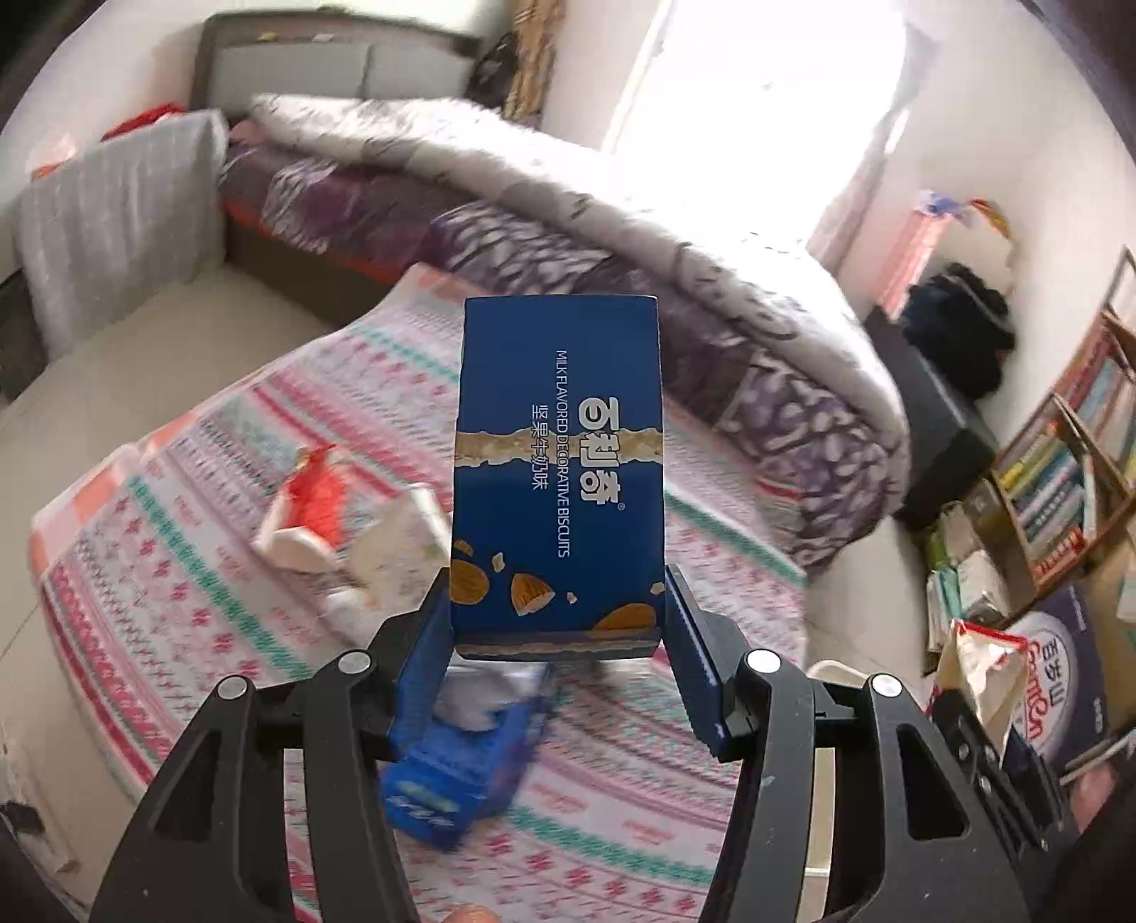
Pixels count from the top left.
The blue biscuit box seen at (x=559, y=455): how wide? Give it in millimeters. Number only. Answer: 51
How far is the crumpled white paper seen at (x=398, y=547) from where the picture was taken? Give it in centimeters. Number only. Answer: 28
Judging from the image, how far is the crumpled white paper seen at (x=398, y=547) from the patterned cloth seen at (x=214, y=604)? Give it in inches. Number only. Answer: 6
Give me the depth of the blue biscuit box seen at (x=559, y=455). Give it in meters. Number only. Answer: 0.11
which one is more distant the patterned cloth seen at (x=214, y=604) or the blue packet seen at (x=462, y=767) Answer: patterned cloth
